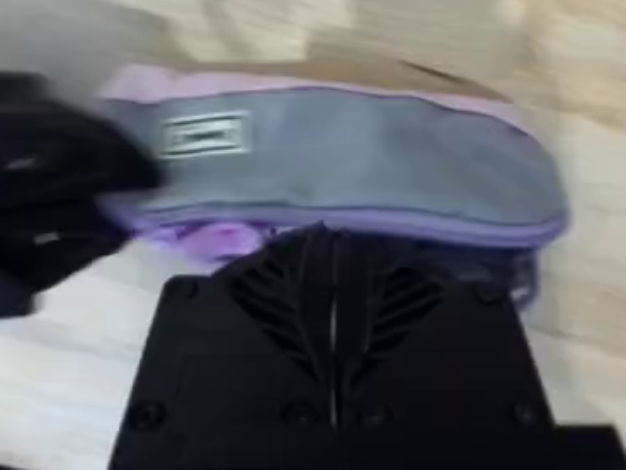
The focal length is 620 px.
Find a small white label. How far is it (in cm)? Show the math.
Pixel: (208, 135)
Edges: (164, 139), (245, 131)
Size in pixels = sqrt((245 - 164)^2 + (139 - 131)^2) = 81 px
Actual size: about 3.8 cm
Depth = focal length * actual size / size in pixels = 620 * 3.8 / 81 = 29.1 cm
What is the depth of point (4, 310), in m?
0.238
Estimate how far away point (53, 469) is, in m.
0.467
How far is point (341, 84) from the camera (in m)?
0.292
